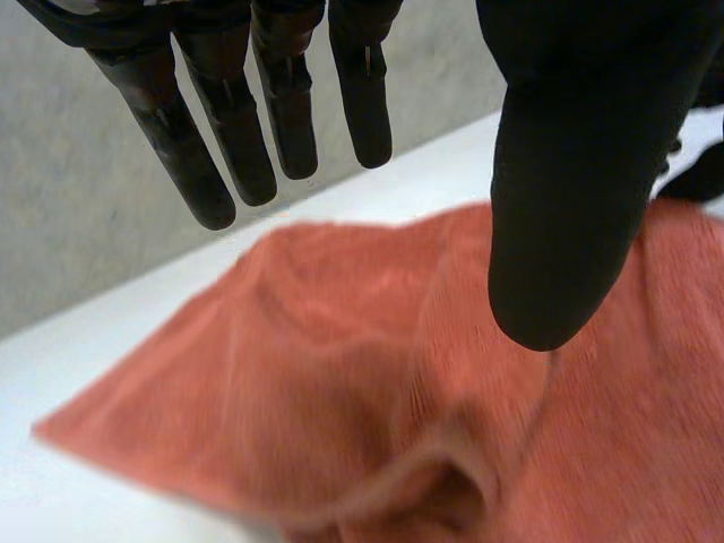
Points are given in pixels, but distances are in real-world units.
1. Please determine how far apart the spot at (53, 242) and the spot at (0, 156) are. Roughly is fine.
126 millimeters.
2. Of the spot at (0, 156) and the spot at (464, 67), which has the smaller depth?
The spot at (0, 156).
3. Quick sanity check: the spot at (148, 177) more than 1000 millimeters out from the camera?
Nope.
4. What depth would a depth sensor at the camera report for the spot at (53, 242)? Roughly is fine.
632 millimeters.
